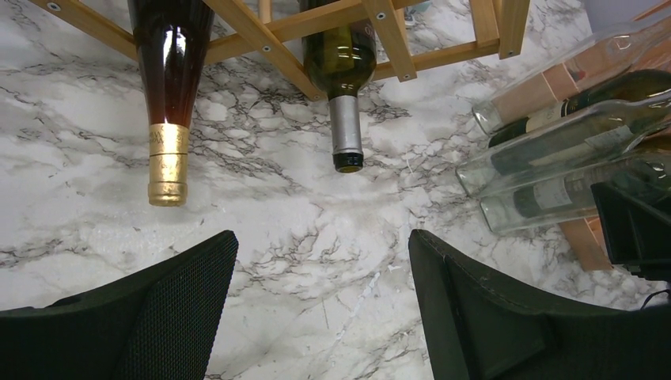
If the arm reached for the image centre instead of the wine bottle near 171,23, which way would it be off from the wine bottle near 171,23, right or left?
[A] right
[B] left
[A] right
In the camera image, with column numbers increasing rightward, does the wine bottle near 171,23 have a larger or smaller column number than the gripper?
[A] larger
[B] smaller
[B] smaller
